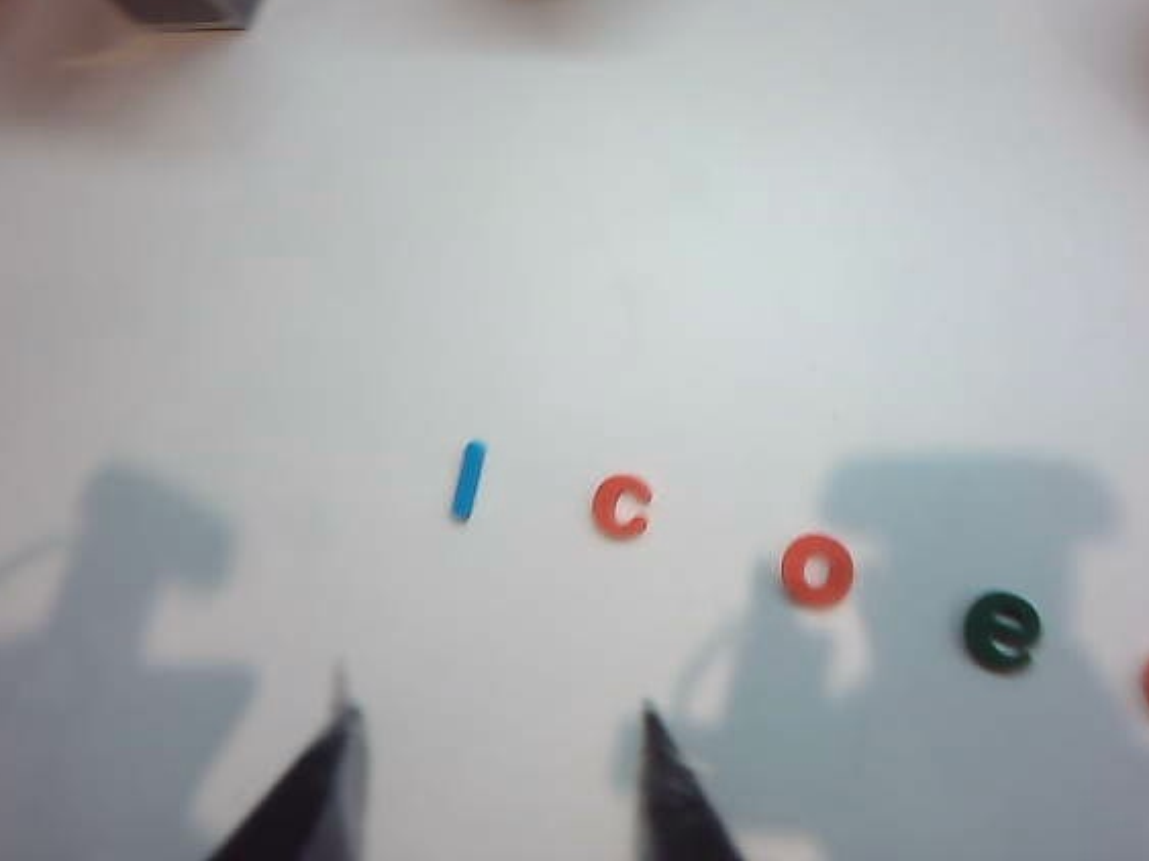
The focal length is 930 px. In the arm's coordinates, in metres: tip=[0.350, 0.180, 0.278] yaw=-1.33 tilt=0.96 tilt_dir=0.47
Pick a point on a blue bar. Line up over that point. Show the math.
Blue bar: at (474, 453)
Spot straight below the gripper: (790, 734)
Error right in the image ≈ -0.119 m
Error up in the image ≈ 0.103 m
Image right, in the arm's axes = (cos(yaw), sin(yaw)) = (cos(-1.33), sin(-1.33)) = (0.238, -0.971)
Image up, in the arm's axes = (-sin(yaw), cos(yaw)) = (0.971, 0.238)
Move = error right × image right + error up × image up = -0.119 × (0.238, -0.971) + 0.103 × (0.971, 0.238) = (0.072, 0.140) m
Target = tip + move = (0.350, 0.180) + (0.072, 0.140) = (0.422, 0.320) m
Length of the move = √(0.072² + 0.140²) = 0.157 m
Lined up before the move (within 0.02 m)? 0.157 ≥ 0.02, so no
